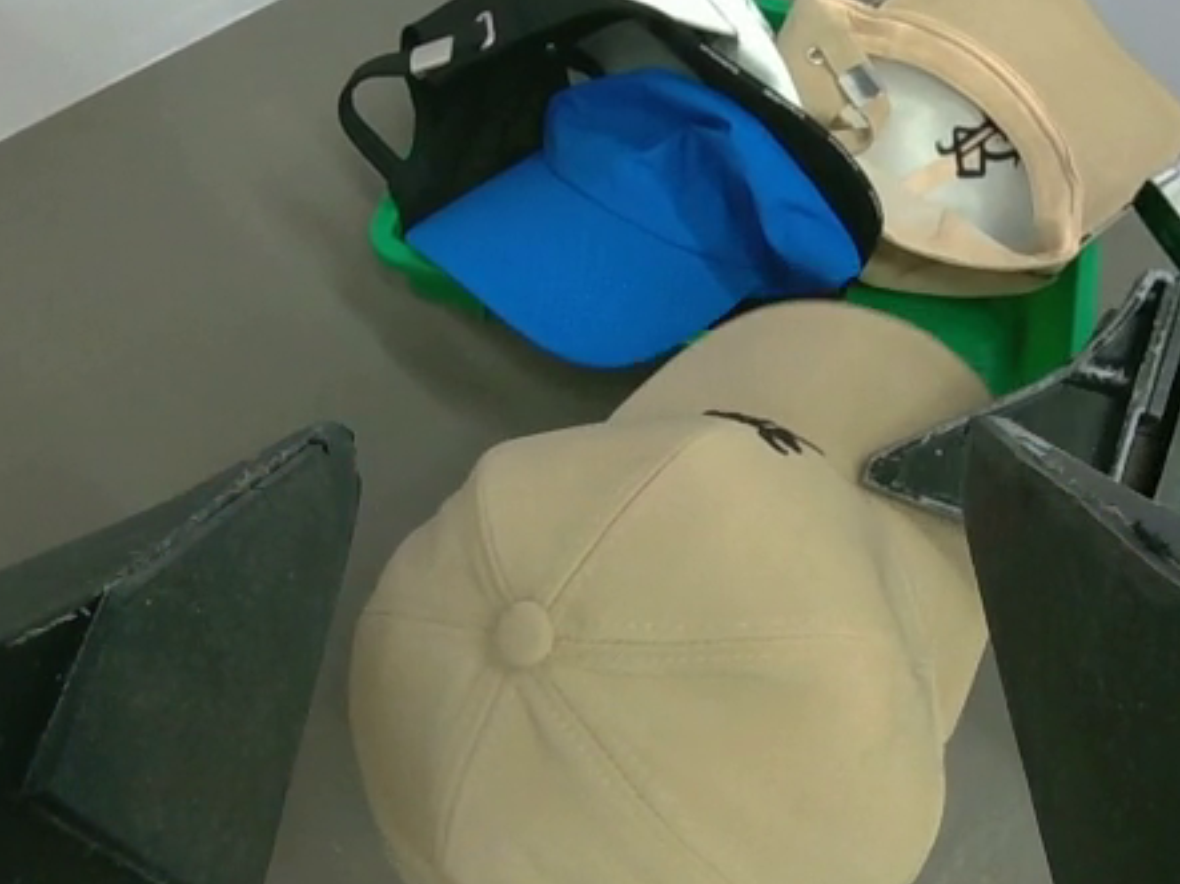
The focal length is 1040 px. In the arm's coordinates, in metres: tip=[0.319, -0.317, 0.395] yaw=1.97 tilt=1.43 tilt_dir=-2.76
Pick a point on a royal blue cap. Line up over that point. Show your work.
Royal blue cap: pixel (661, 209)
Spot straight below the gripper: (600, 669)
Error right in the image: about 0.031 m
Error up in the image: about 0.252 m
Image right, in the arm's axes = (cos(yaw), sin(yaw)) = (cos(1.97), sin(1.97)) = (-0.389, 0.921)
Image up, in the arm's axes = (-sin(yaw), cos(yaw)) = (-0.921, -0.389)
Move = error right * image right + error up * image up = 0.031 * (-0.389, 0.921) + 0.252 * (-0.921, -0.389) = (-0.244, -0.069) m
Goal = tip + move = (0.319, -0.317) + (-0.244, -0.069) = (0.075, -0.386) m
Length of the move = sqrt((-0.244)^2 + (-0.069)^2) = 0.254 m
Lined up to begin with (within 0.02 m)? 0.254 >= 0.02, so no
